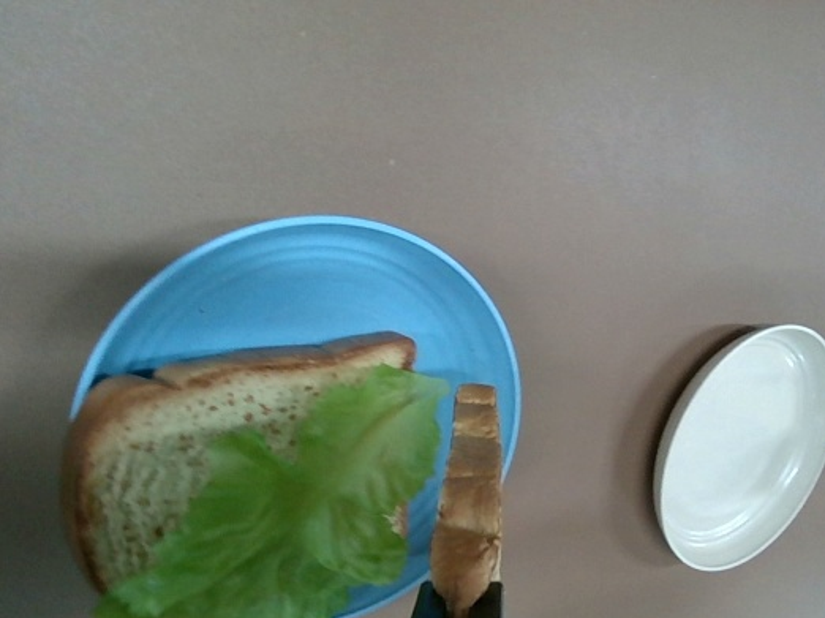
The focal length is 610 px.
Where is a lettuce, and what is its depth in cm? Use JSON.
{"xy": [269, 549], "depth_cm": 23.9}
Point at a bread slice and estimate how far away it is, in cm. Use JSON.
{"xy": [139, 435], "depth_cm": 22.5}
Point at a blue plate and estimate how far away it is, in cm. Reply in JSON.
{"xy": [301, 280], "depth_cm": 26.4}
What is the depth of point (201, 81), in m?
0.232
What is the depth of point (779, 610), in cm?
60.6
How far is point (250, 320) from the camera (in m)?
0.260
